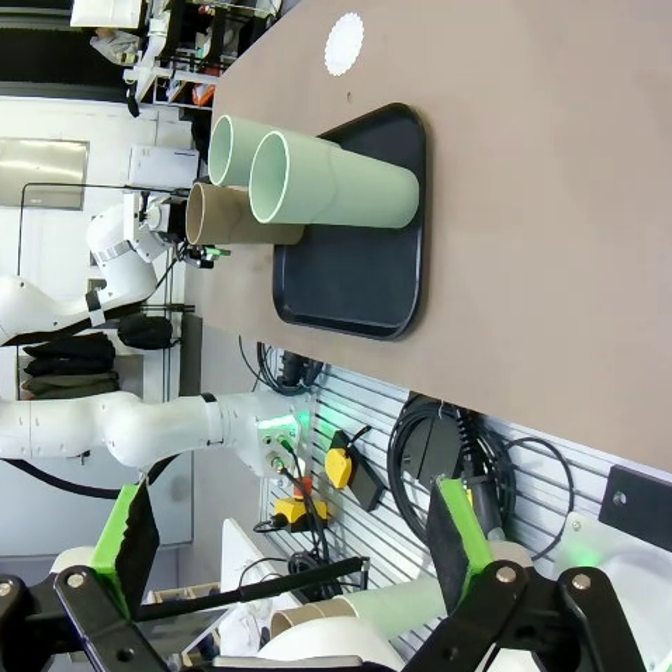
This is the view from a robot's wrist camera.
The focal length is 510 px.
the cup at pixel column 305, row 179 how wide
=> Approximately 76 millimetres
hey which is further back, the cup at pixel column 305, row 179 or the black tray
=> The black tray
